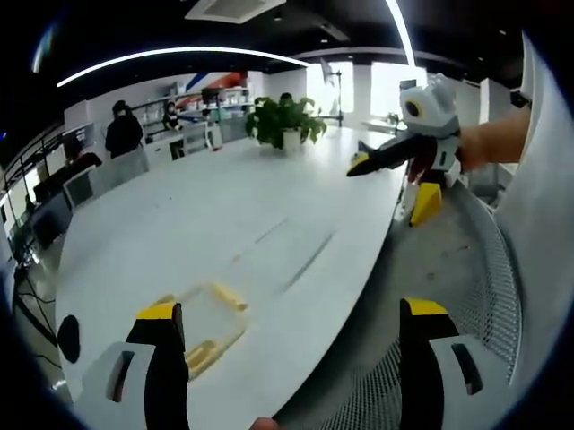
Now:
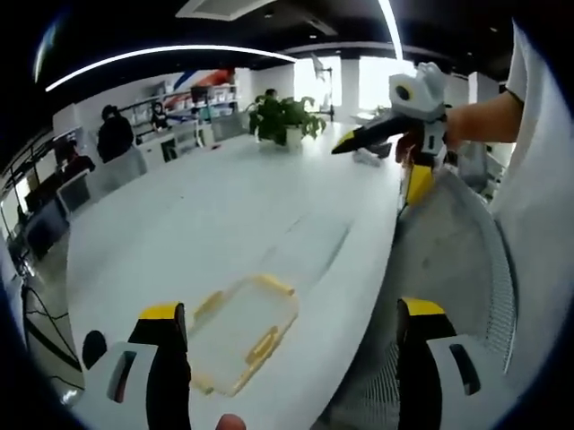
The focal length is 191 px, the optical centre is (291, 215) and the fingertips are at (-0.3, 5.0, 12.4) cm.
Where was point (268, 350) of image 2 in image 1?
[204, 363]
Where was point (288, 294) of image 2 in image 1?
[238, 308]
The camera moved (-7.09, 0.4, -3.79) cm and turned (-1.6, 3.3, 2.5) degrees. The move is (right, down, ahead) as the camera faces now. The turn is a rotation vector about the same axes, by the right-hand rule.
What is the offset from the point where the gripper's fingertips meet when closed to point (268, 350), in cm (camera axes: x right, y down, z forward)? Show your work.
Match in image 1: (204, 363)
Lens distortion: too large to triangulate
Depth ≈ 18.8 cm
Right of the camera ≈ -2.8 cm
Down from the camera ≈ 16.4 cm
Offset = (right, down, depth) − fingertips = (-2.8, 16.4, 18.8) − (-0.3, 5.0, 12.4) = (-2.5, 11.4, 6.4) cm
Would closing now pinch that exact spot? no
